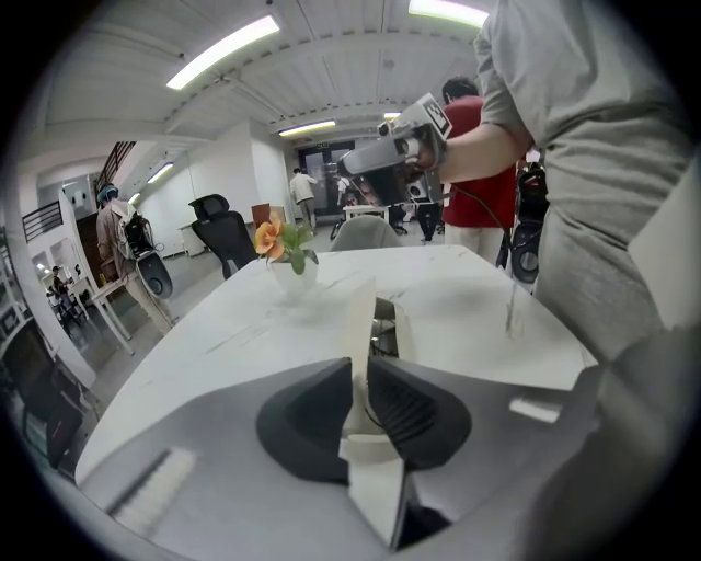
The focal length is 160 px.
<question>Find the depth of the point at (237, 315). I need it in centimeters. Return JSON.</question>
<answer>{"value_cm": 26.4}</answer>
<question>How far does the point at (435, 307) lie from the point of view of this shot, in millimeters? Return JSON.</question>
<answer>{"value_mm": 241}</answer>
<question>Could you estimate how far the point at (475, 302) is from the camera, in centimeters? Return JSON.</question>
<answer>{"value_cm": 23.7}</answer>
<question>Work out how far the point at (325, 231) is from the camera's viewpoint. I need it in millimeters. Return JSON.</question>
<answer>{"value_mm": 4442}</answer>
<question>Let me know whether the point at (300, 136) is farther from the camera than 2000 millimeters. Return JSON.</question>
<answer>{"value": true}</answer>
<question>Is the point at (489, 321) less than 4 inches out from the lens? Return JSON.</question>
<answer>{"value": false}</answer>
